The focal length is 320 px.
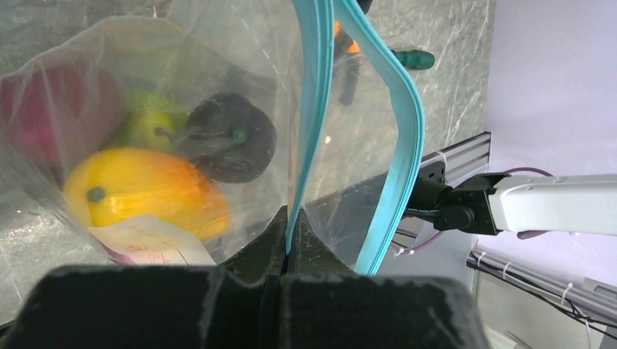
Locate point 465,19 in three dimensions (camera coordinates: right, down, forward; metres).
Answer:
(0.263, -0.261, 0.519)

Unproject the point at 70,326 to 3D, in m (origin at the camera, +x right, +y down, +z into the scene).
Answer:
(-0.023, 0.015, 0.030)

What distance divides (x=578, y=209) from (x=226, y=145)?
14.05 inches

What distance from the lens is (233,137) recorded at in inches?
11.78

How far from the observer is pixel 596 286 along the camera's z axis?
59.6 cm

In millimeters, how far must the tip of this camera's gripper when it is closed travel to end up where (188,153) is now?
164

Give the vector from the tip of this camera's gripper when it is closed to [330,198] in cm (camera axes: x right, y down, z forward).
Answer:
(3.7, 1.1, 26.9)

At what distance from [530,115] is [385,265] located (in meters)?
0.400

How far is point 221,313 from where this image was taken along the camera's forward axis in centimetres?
3.7

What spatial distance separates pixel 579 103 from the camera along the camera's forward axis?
1.730 feet

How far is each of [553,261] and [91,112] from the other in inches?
32.03

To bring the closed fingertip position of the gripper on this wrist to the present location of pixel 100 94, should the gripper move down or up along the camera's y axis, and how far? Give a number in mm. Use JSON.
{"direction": "up", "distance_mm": 80}

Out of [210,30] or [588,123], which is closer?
[210,30]

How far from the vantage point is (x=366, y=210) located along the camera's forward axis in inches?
17.81

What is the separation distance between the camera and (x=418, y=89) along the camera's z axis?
1.573 ft

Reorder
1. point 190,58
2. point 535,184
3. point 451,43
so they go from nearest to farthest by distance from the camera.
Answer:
point 190,58, point 535,184, point 451,43

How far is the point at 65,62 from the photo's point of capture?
224 mm

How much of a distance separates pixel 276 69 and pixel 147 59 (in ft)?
0.385

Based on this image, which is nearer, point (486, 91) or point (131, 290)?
point (131, 290)

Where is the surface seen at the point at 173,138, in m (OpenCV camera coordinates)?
(-0.114, -0.032, 0.265)

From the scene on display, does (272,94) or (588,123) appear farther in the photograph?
(588,123)

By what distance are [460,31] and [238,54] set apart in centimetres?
40.6

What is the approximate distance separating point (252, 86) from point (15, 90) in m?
0.176

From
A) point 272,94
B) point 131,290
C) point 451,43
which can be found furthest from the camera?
point 451,43

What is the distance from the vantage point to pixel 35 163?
22.6 cm

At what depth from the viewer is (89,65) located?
233 millimetres

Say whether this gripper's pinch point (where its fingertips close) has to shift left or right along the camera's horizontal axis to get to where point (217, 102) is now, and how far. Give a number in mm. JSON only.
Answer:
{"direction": "left", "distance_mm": 77}
